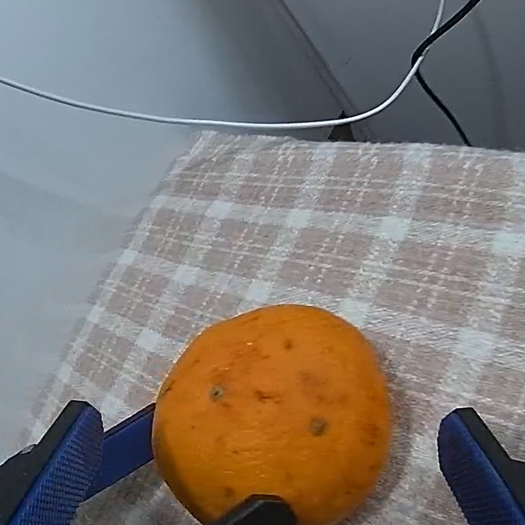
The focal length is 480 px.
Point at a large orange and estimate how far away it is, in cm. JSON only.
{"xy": [273, 402], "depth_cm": 11.6}
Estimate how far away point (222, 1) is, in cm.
30.8
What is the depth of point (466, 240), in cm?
16.1
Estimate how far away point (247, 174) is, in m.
0.24
